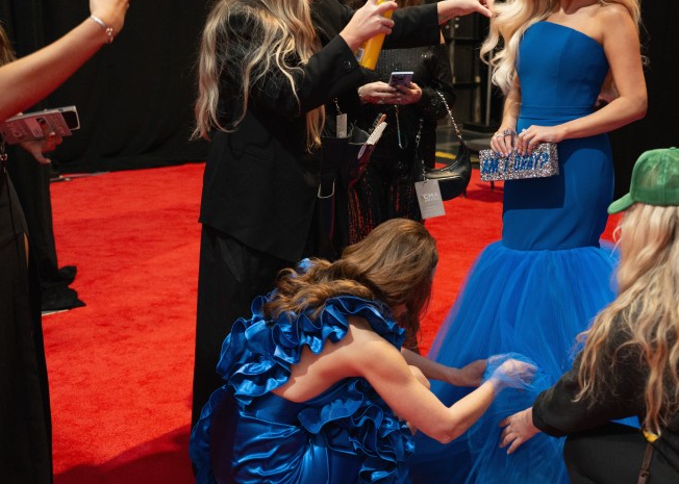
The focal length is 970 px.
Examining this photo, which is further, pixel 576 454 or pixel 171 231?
pixel 171 231

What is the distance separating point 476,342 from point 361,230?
88 centimetres

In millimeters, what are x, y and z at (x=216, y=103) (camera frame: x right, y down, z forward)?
(-354, -399, 2829)

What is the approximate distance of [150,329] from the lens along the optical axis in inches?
182

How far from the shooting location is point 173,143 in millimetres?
9038

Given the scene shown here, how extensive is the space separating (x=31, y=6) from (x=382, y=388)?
3588mm

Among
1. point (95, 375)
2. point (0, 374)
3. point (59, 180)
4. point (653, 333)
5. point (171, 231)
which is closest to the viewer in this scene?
point (653, 333)

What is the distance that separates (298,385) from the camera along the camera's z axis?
2.51 meters

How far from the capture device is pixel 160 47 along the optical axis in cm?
891

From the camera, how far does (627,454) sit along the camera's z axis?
2195 millimetres

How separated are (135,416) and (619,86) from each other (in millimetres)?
2112

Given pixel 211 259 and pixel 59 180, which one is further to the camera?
pixel 59 180

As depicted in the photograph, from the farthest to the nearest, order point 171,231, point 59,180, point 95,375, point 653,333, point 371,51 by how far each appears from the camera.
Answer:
point 59,180
point 171,231
point 95,375
point 371,51
point 653,333

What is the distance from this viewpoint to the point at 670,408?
2.03 m

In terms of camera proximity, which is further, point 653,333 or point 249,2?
point 249,2

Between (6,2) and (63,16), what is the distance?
3299mm

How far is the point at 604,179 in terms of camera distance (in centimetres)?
307

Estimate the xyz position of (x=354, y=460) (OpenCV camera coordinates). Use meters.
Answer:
(0.04, 0.58, 2.60)

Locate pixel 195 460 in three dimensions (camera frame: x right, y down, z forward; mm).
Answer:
(-397, 605, 2723)

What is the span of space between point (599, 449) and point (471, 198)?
17.3ft

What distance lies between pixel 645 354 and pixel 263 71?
1298 millimetres

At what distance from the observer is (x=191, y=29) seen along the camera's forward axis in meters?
9.06

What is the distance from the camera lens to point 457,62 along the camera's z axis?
36.4ft
